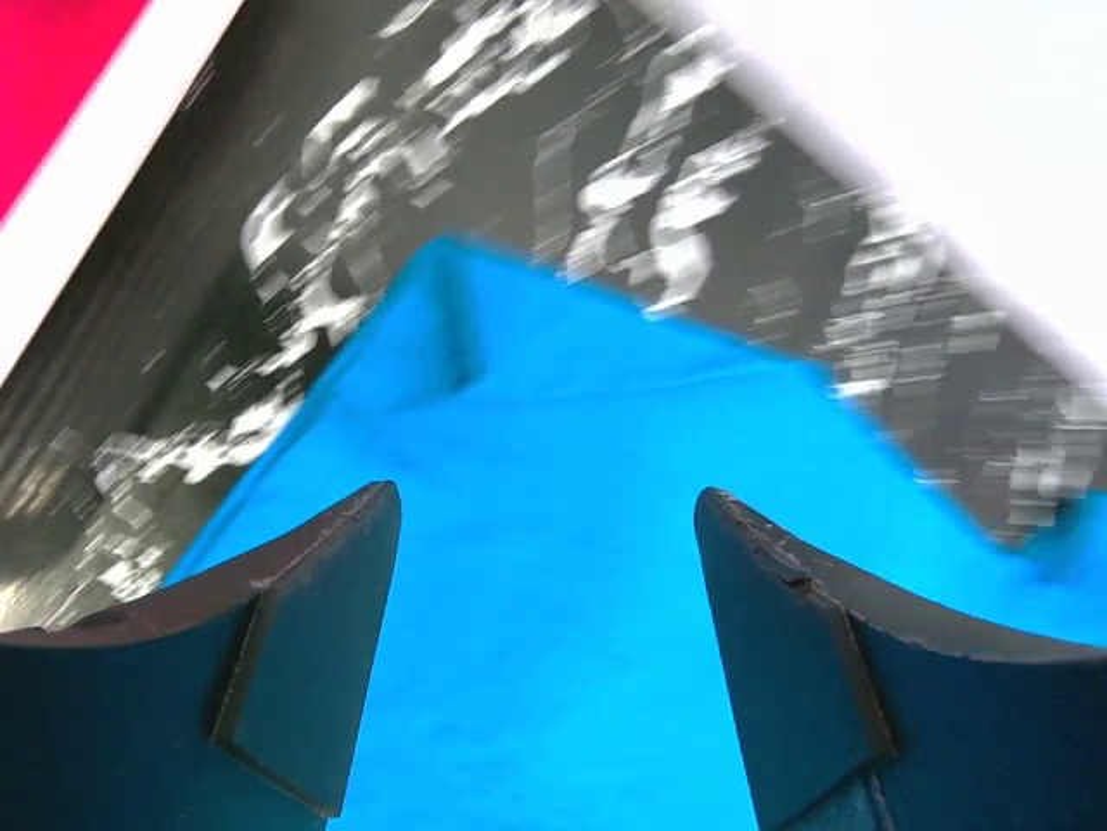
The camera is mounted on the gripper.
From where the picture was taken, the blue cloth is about 29.6 cm away.
